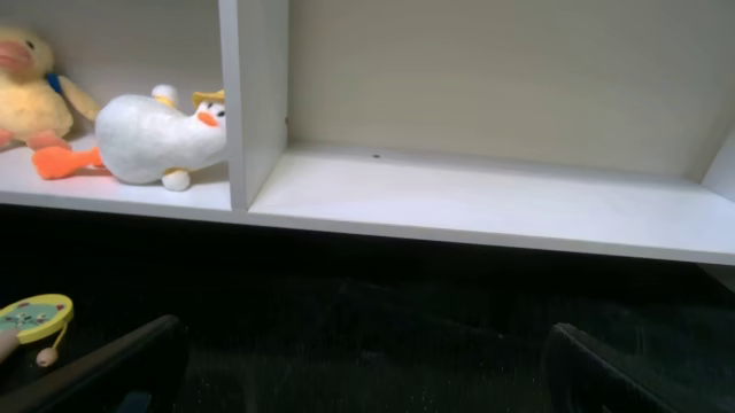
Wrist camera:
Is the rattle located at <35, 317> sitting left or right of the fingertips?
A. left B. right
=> A. left
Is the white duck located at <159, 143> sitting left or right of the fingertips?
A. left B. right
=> A. left
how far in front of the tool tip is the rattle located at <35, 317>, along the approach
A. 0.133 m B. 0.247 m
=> A. 0.133 m
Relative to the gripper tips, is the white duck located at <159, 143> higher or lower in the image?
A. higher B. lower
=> A. higher
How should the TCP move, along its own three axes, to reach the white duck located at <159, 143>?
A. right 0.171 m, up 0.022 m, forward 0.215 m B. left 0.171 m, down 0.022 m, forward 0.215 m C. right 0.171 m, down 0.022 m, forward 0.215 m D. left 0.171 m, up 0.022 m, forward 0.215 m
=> B. left 0.171 m, down 0.022 m, forward 0.215 m
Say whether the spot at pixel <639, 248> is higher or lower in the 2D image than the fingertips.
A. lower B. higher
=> B. higher
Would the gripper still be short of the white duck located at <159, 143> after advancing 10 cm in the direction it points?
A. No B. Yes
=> B. Yes
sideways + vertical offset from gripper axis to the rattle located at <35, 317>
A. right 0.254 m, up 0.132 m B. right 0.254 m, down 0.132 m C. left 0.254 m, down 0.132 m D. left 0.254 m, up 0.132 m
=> C. left 0.254 m, down 0.132 m
